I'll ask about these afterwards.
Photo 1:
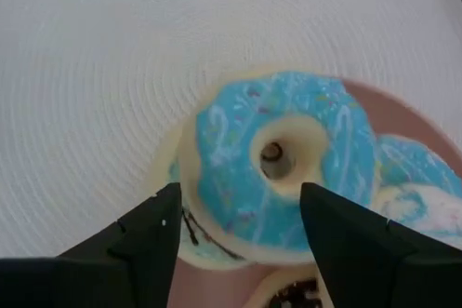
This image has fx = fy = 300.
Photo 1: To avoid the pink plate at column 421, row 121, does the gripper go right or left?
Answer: left
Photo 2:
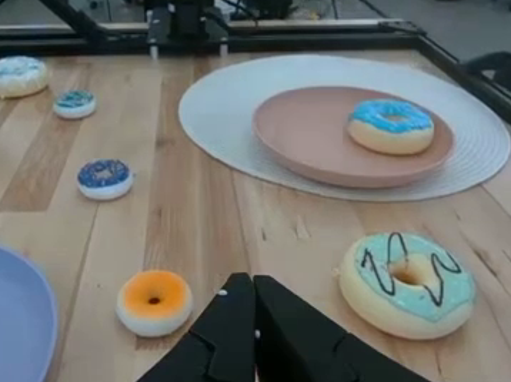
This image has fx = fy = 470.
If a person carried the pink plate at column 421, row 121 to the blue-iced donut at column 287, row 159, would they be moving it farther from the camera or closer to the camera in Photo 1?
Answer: closer
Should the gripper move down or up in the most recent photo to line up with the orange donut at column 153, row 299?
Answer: down
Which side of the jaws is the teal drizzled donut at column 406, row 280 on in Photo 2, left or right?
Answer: right
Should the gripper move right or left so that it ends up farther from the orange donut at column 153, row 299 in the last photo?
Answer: right
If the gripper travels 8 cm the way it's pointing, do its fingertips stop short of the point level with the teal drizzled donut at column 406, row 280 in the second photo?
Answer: Yes.
